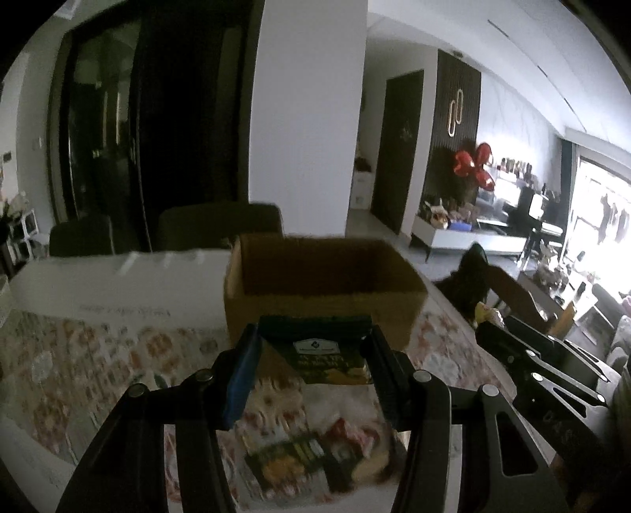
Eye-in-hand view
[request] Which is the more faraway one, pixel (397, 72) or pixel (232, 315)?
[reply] Pixel (397, 72).
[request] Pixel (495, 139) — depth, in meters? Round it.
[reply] 2.0 meters.
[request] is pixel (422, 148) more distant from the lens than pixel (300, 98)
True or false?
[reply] True.
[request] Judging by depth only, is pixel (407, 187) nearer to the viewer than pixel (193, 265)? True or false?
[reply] False.
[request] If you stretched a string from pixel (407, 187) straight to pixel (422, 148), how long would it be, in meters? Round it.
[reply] 0.5 meters.
